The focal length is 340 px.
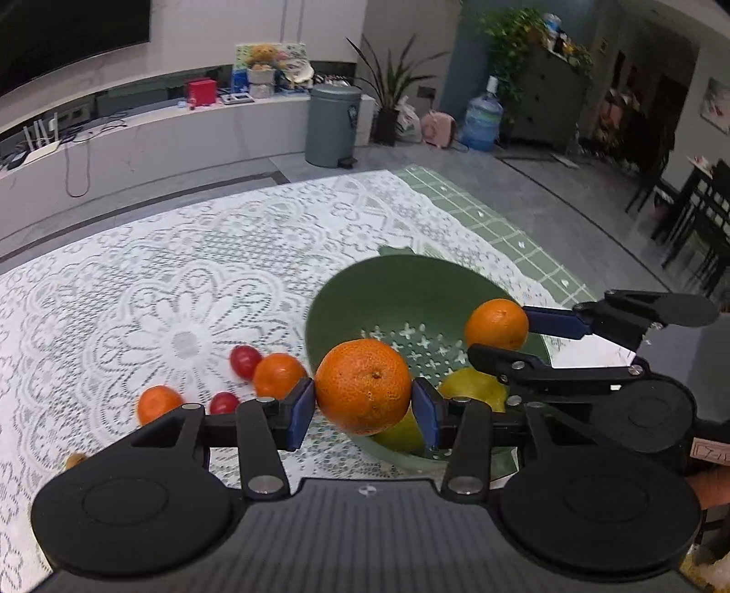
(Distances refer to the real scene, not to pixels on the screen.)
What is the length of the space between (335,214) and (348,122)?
1.214 metres

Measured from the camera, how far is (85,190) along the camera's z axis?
3.692 ft

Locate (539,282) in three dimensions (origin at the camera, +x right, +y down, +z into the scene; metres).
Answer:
(0.260, -0.034, 0.466)

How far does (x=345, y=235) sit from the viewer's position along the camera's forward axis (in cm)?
47.2

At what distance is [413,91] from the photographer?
2.056 metres

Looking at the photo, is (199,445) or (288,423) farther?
(288,423)

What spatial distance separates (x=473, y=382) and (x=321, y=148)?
5.179 feet

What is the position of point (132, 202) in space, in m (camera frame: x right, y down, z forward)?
(-1.047, -0.457, 1.212)

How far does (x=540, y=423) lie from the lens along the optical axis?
82 mm

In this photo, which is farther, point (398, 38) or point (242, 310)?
point (398, 38)

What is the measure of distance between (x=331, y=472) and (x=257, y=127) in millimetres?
1679

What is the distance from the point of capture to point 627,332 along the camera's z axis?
0.506ft

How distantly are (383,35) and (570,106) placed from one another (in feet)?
6.877

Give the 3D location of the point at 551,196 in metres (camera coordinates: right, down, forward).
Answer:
(1.203, -0.698, 1.897)

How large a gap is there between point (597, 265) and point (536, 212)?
459 millimetres

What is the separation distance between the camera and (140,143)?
1182 mm

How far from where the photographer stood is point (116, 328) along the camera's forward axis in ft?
0.986

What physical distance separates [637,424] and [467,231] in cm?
47.4

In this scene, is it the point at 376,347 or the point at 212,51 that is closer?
the point at 376,347

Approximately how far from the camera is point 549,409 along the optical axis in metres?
0.089

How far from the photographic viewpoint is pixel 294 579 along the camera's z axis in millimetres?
37

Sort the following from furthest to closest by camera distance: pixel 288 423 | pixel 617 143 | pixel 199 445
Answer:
1. pixel 617 143
2. pixel 288 423
3. pixel 199 445

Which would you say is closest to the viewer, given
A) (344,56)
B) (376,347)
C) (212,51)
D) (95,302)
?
(376,347)
